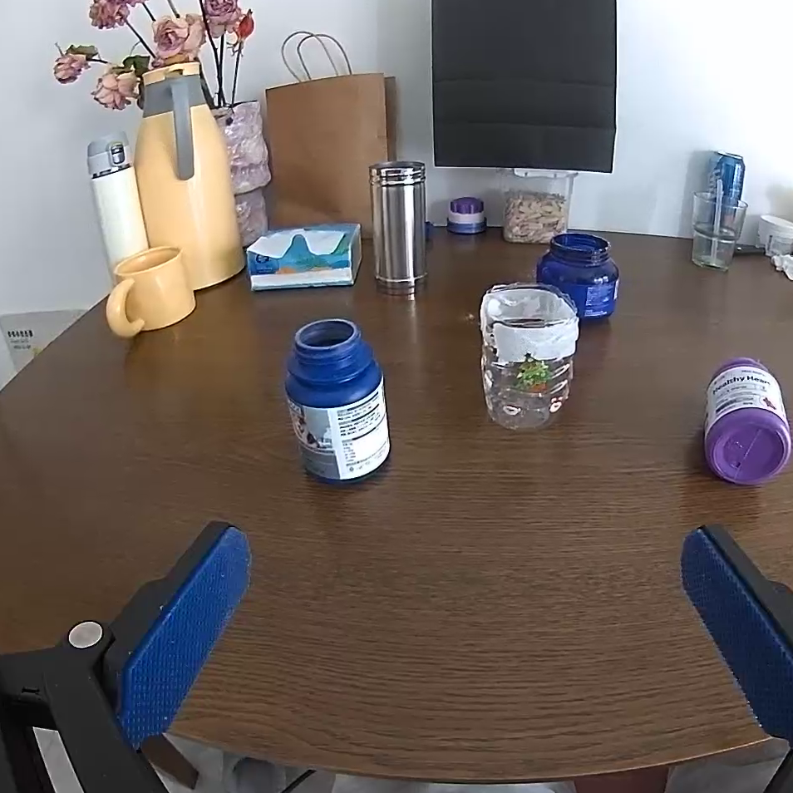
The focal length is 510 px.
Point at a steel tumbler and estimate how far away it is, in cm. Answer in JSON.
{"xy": [397, 223], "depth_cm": 54.5}
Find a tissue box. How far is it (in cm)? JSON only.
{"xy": [302, 257], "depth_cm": 56.7}
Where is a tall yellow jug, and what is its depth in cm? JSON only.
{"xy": [188, 180], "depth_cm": 53.6}
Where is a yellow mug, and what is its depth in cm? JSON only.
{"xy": [151, 288], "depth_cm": 49.6}
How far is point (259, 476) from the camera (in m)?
0.331
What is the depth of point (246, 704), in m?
0.195
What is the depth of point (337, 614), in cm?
24.6
